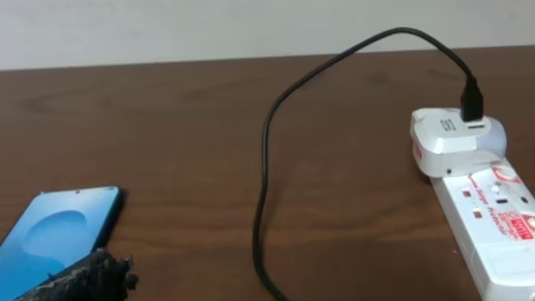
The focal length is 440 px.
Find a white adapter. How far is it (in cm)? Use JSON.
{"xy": [505, 232], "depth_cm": 29.1}
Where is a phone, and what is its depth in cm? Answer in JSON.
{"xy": [64, 226], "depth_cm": 33.2}
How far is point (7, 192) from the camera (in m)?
0.372
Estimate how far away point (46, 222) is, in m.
0.337
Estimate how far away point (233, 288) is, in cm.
28.9
